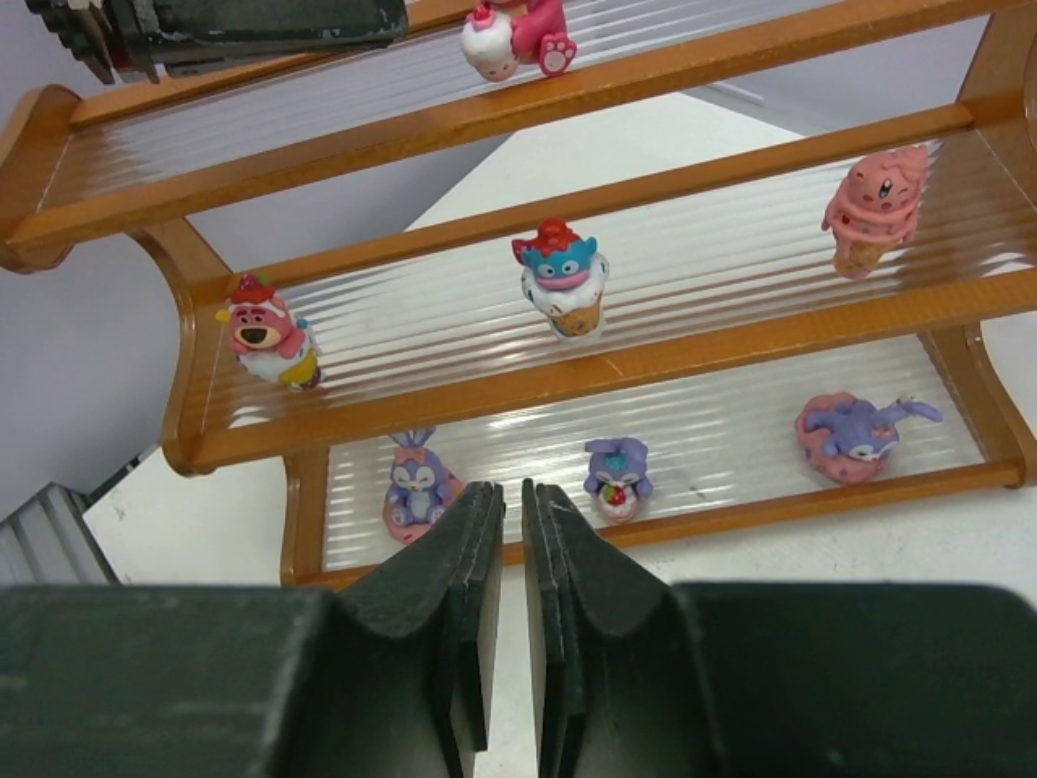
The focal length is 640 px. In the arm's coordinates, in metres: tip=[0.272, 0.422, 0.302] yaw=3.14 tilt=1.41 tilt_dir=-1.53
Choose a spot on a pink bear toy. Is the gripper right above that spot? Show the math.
Pink bear toy: at (872, 209)
Spot straight below the gripper: (611, 653)
Error right in the image ~ 0.145 m
Error up in the image ~ 0.152 m
Image right, in the arm's axes = (cos(yaw), sin(yaw)) = (cos(3.14), sin(3.14)) = (-1.000, 0.002)
Image up, in the arm's axes = (-sin(yaw), cos(yaw)) = (-0.002, -1.000)
Move = error right * image right + error up * image up = 0.145 * (-1.000, 0.002) + 0.152 * (-0.002, -1.000) = (-0.145, -0.152) m
New position = tip + move = (0.272, 0.422) + (-0.145, -0.152) = (0.127, 0.270) m
Distance to move = sqrt((-0.145)**2 + (-0.152)**2) = 0.210 m
Lined up (within 0.02 m)? 0.210 >= 0.02, so no
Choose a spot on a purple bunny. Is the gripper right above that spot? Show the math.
Purple bunny: at (866, 436)
Spot straight below the gripper: (611, 653)
Error right in the image ~ 0.167 m
Error up in the image ~ 0.111 m
Image right, in the arm's axes = (cos(yaw), sin(yaw)) = (cos(3.14), sin(3.14)) = (-1.000, 0.002)
Image up, in the arm's axes = (-sin(yaw), cos(yaw)) = (-0.002, -1.000)
Move = error right * image right + error up * image up = 0.167 * (-1.000, 0.002) + 0.111 * (-0.002, -1.000) = (-0.167, -0.111) m
New position = tip + move = (0.272, 0.422) + (-0.167, -0.111) = (0.105, 0.311) m
Distance to move = sqrt((-0.167)**2 + (-0.111)**2) = 0.201 m
Lined up (within 0.02 m)? 0.201 >= 0.02, so no
